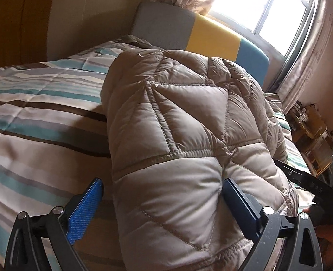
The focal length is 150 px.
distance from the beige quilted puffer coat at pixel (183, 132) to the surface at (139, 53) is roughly 125mm
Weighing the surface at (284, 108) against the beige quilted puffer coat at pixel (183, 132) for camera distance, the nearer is the beige quilted puffer coat at pixel (183, 132).
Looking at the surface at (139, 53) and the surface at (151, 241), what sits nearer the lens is the surface at (151, 241).
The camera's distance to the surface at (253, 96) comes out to 162mm.
